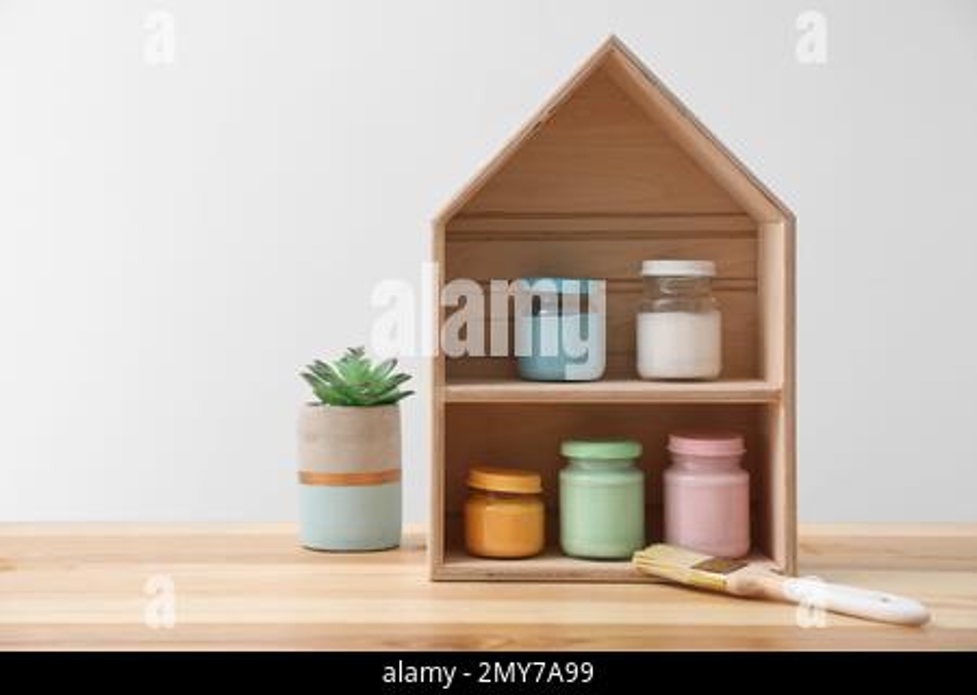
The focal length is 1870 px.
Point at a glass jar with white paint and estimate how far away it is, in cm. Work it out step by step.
Position in the image: (680, 322)
Edge pixels: (678, 261), (680, 378)
Size in pixels = √((680 − 678)² + (378 − 261)²) = 117 px
Physical size ≈ 8.4 cm
Depth = focal length × physical size ÷ size in pixels = 1870 × 8.4 ÷ 117 = 134.3 cm
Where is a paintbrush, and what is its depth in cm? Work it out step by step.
Position in the image: (776, 585)
Edge pixels: (635, 557), (928, 617)
Size in pixels = √((928 − 635)² + (617 − 557)²) = 299 px
Physical size ≈ 19.9 cm
Depth = focal length × physical size ÷ size in pixels = 1870 × 19.9 ÷ 299 = 124.5 cm
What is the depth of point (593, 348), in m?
1.333
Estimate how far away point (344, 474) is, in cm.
137.8
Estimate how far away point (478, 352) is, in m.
1.399
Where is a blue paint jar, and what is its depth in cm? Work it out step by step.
Position in the image: (561, 329)
Edge pixels: (559, 279), (563, 381)
Size in pixels = √((563 − 559)² + (381 − 279)²) = 102 px
Physical size ≈ 7.3 cm
Depth = focal length × physical size ÷ size in pixels = 1870 × 7.3 ÷ 102 = 133.8 cm
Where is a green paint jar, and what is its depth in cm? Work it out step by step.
Position in the image: (602, 498)
Edge pixels: (600, 439), (602, 559)
Size in pixels = √((602 − 600)² + (559 − 439)²) = 120 px
Physical size ≈ 8.4 cm
Depth = focal length × physical size ÷ size in pixels = 1870 × 8.4 ÷ 120 = 130.9 cm
